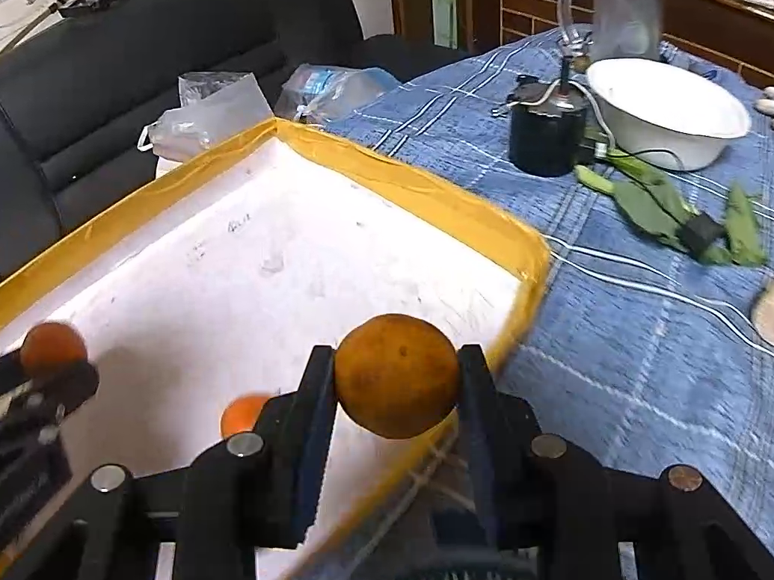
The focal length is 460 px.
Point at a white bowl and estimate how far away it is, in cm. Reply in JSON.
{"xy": [691, 134], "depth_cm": 25.1}
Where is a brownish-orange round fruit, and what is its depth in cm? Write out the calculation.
Pixel: (392, 366)
Endpoints: (334, 376), (458, 376)
Apparent size = 458 − 334 = 124 px
Real size ≈ 2.8 cm
Distance from the camera = focal length × real size ÷ apparent size = 460 × 2.8 ÷ 124 = 10.4 cm
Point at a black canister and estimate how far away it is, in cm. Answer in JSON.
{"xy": [546, 116], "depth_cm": 27.5}
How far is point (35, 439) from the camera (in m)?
0.101
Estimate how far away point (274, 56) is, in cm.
91.8
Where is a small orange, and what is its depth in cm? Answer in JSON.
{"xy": [51, 346], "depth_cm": 15.6}
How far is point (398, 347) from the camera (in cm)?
10.1
